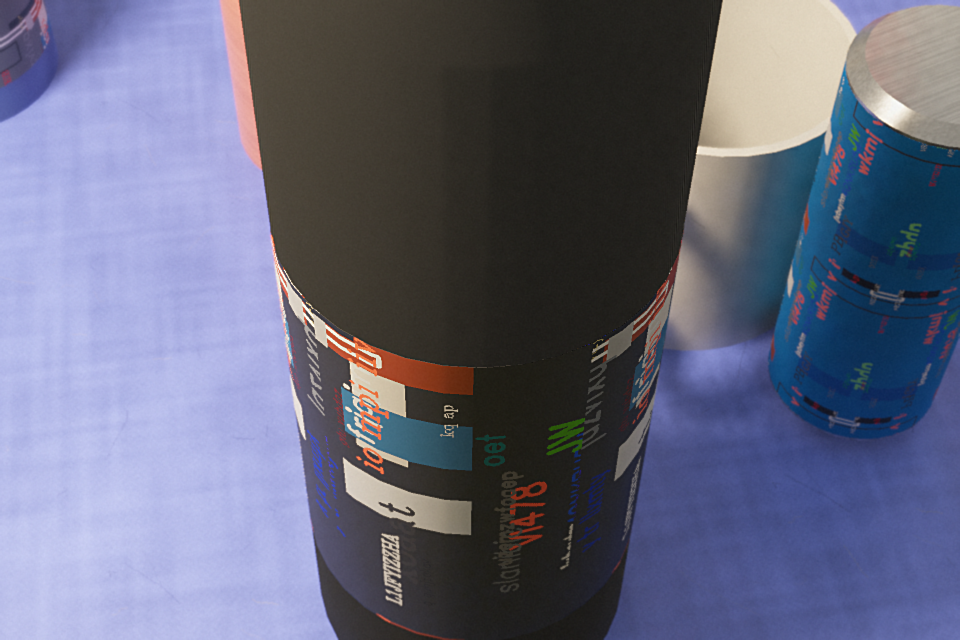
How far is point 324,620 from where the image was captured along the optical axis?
436mm

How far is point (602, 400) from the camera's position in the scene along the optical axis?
323mm

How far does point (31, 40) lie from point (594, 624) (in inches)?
11.76

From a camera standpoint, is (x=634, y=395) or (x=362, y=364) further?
(x=634, y=395)

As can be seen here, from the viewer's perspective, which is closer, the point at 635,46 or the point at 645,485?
the point at 635,46

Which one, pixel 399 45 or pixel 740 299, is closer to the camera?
pixel 399 45

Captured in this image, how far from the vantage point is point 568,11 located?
0.237m

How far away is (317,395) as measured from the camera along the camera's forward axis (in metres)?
0.334

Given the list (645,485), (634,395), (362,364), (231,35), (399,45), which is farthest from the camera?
(231,35)

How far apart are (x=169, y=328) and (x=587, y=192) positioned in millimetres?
265

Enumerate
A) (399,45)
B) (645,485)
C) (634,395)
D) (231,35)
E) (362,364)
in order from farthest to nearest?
(231,35) → (645,485) → (634,395) → (362,364) → (399,45)

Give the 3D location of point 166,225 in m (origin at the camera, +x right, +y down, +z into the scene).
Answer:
(-0.108, -0.033, 0.530)

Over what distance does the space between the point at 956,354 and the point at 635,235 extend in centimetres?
24.9

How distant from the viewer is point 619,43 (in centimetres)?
24.3

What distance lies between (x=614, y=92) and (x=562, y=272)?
42 millimetres

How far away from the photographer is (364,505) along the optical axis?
353 mm

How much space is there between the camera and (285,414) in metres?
0.481

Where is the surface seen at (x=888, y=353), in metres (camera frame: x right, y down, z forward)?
(0.117, 0.010, 0.438)

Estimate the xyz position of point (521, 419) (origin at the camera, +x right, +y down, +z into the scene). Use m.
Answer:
(0.008, 0.020, 0.314)

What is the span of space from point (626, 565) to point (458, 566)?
10.2cm

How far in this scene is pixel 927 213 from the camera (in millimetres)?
393

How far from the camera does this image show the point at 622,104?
254mm

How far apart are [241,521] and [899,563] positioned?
0.194m
